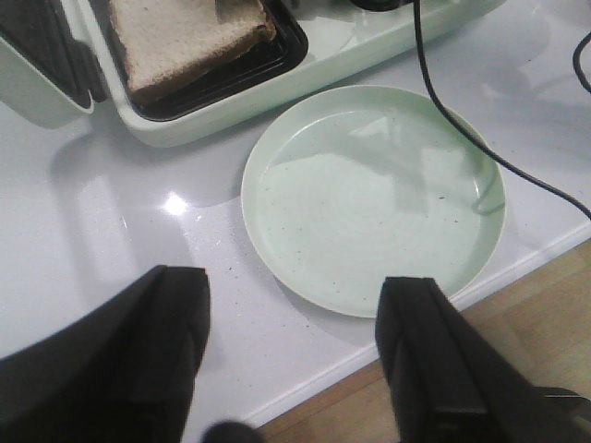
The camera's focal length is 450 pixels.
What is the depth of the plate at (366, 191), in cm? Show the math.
True size: about 18.1 cm
Opposite edges: (279, 117), (458, 291)
Size in pixels = sqrt((458 - 279)^2 + (291 - 117)^2) = 250 px
Depth = focal length * true size / size in pixels = 450 * 18.1 / 250 = 32.6 cm
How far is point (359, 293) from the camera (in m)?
0.308
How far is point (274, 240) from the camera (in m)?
0.328
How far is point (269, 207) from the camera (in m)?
0.341
